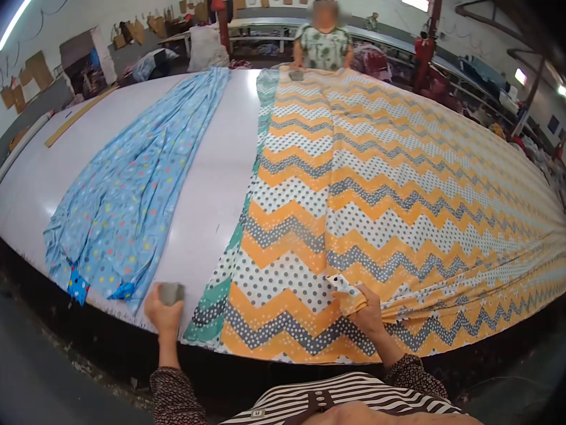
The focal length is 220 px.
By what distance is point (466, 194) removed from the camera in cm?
80.1

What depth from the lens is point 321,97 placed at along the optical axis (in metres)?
1.149

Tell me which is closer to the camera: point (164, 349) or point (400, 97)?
point (164, 349)

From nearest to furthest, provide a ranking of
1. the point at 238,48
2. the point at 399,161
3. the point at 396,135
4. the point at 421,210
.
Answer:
1. the point at 421,210
2. the point at 399,161
3. the point at 396,135
4. the point at 238,48

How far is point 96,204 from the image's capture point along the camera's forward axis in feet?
2.206

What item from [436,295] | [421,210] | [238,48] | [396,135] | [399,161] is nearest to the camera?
[436,295]

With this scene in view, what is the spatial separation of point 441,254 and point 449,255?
48 mm

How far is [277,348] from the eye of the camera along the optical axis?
0.462 metres

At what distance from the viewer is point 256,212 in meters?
0.681

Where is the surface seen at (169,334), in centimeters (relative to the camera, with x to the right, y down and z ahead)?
(-25.6, 27.9, 39.0)

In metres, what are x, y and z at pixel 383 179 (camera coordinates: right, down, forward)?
(0.404, -0.135, 0.800)

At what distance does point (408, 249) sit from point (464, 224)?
0.403 metres

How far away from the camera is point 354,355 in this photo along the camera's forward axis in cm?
44.9

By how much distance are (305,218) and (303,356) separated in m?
0.404

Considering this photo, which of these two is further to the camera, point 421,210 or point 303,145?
point 303,145

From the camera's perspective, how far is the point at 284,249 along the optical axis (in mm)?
614

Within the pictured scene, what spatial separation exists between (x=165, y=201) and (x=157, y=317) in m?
0.424

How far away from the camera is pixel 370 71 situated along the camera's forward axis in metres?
2.508

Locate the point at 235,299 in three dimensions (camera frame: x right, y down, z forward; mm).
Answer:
(-121, 228, 528)

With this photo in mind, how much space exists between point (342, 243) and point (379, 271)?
13.7 cm

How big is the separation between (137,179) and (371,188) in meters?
0.942

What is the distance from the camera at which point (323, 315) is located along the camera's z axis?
517 millimetres

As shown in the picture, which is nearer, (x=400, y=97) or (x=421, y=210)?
(x=421, y=210)
